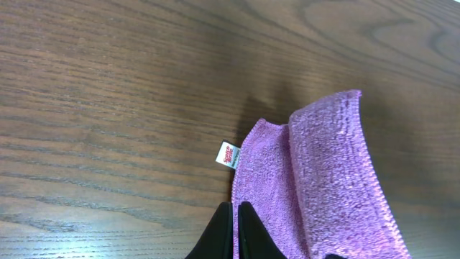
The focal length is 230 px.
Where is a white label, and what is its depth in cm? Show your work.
Pixel: (227, 157)
Opposite edges: (225, 165), (232, 145)
Span in pixels = √((232 - 225)² + (165 - 145)²) = 21 px
Actual span ≈ 2.0 cm
Distance from the camera = focal length · actual span / span in pixels = 230 · 2.0 / 21 = 21.9 cm
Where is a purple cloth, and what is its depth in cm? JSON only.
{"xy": [307, 182], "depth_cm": 17.2}
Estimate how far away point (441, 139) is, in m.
0.331
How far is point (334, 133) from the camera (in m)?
0.161
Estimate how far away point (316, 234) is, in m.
0.160
